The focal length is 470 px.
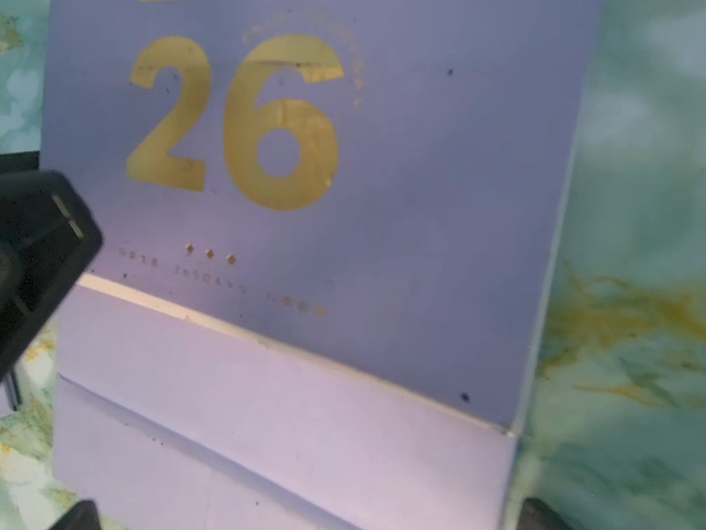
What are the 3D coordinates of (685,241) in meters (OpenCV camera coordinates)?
(0.059, -0.004, 0.093)

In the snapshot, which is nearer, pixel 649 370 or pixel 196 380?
pixel 649 370

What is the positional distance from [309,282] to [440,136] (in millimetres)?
43

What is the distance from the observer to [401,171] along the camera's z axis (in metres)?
0.104

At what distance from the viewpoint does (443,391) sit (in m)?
0.106

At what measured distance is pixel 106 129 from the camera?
138 millimetres

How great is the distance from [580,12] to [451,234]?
44 mm

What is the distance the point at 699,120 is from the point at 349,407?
87 mm

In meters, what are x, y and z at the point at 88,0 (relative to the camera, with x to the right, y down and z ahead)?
(-0.085, -0.079, 0.140)

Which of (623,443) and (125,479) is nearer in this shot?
(623,443)

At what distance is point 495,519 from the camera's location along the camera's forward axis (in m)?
0.108

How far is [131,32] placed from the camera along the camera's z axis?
13.1cm

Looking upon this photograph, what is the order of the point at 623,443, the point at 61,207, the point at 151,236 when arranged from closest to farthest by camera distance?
1. the point at 61,207
2. the point at 623,443
3. the point at 151,236

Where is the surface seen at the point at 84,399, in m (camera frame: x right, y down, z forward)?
(-0.097, 0.045, 0.158)

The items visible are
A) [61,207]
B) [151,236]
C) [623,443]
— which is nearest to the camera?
[61,207]

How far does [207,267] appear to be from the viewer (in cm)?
12.7

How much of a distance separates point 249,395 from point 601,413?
82 mm

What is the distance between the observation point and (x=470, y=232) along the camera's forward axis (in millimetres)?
100

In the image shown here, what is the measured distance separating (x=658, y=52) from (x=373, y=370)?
80mm

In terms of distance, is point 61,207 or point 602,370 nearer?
point 61,207

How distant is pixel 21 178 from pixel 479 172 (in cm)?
8.5

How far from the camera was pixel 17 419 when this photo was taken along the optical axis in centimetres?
18.1

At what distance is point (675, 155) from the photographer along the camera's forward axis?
9.3 centimetres
